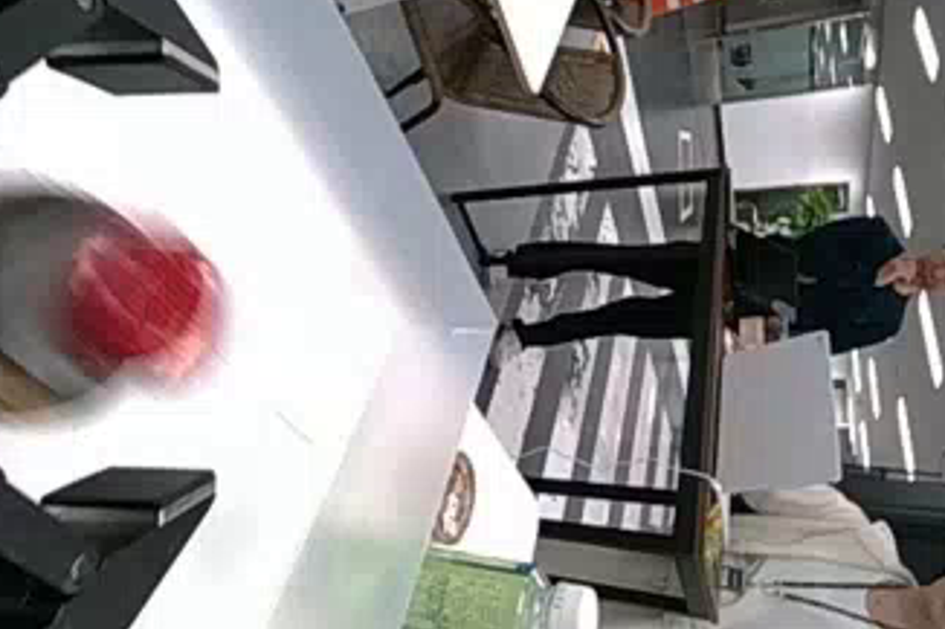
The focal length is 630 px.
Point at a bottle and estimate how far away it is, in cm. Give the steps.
Pixel: (476, 595)
Opposite edges: (415, 591), (592, 591)
Size in pixels = 592 - 415 = 177 px
Actual size ≈ 10.5 cm
Depth = focal length * actual size / size in pixels = 630 * 10.5 / 177 = 37.4 cm
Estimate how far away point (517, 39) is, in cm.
105.1
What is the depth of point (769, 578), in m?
1.465
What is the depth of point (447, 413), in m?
0.433
